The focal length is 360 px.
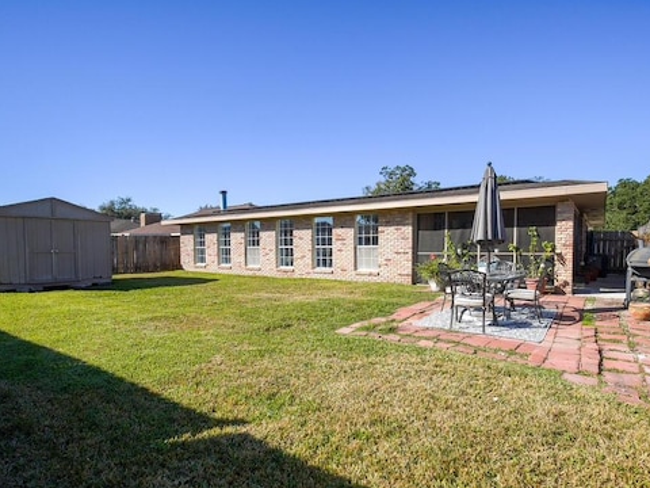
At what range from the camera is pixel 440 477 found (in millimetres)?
1890

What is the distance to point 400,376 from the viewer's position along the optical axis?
134 inches

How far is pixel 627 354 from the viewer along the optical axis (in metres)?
3.95

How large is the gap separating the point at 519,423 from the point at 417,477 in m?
1.03

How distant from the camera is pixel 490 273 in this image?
6.08m

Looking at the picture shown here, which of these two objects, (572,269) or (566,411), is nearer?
(566,411)

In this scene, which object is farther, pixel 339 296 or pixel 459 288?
pixel 339 296

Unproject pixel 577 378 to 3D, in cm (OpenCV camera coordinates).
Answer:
(240, 128, 325)

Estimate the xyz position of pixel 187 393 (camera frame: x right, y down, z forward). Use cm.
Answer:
(-117, 129, 309)

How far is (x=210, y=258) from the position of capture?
18066 mm

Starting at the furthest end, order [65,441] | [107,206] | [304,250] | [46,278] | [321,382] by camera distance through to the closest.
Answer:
[107,206] → [304,250] → [46,278] → [321,382] → [65,441]

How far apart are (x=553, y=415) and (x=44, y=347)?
5614 millimetres

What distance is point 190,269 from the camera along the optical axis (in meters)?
19.2

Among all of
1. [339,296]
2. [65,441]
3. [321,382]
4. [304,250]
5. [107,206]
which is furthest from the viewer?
[107,206]

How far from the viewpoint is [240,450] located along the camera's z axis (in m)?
2.21

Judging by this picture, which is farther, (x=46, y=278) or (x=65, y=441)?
(x=46, y=278)

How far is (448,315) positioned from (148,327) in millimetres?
4940

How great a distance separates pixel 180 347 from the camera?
451cm

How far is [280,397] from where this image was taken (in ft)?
9.74

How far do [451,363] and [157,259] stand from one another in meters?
18.4

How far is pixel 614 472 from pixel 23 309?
961 cm

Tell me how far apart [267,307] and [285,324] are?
178 centimetres

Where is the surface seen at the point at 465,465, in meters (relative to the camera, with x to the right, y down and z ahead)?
(0.81, 1.28, 1.99)
